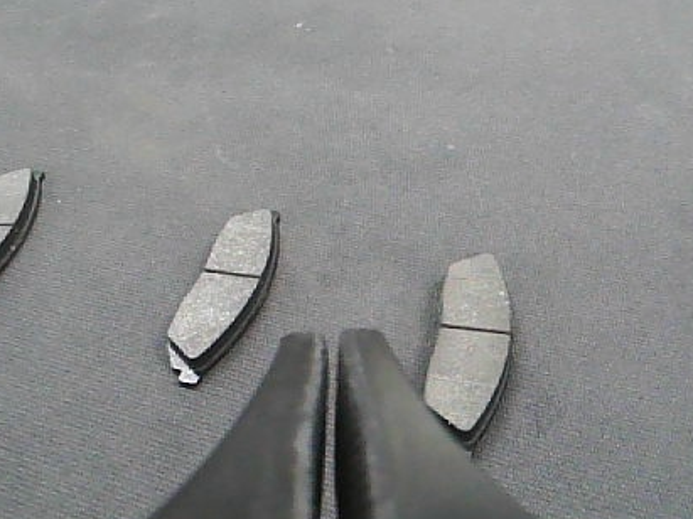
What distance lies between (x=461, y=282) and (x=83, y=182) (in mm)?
248

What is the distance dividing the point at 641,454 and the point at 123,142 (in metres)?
0.358

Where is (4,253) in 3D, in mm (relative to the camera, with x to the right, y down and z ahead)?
(-194, -4, 472)

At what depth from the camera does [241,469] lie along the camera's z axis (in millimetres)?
83

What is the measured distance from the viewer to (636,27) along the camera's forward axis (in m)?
0.580

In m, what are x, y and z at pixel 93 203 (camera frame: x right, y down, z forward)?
(-0.154, -0.034, 0.503)

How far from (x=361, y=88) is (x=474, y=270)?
0.187 meters

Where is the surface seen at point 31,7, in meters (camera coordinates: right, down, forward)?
(-0.260, -0.208, 0.669)

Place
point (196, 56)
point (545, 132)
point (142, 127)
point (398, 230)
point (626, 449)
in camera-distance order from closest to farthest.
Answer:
1. point (626, 449)
2. point (398, 230)
3. point (545, 132)
4. point (142, 127)
5. point (196, 56)

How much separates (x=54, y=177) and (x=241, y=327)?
183 mm

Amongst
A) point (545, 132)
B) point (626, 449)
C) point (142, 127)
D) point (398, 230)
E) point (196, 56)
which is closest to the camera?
point (626, 449)

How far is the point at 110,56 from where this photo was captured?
0.610 meters

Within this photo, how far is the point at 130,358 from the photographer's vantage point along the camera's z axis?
16.68 inches

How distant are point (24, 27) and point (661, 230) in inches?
19.62

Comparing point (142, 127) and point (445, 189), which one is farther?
point (142, 127)

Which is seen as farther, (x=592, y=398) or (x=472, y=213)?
(x=472, y=213)

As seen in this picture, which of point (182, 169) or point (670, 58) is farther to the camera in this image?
point (670, 58)

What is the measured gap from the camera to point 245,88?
22.37 inches

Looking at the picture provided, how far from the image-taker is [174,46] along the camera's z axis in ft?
2.007

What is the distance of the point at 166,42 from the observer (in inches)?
24.27

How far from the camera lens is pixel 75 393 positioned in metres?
0.413

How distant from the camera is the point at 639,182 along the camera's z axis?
0.476 m

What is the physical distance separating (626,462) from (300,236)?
0.202 m
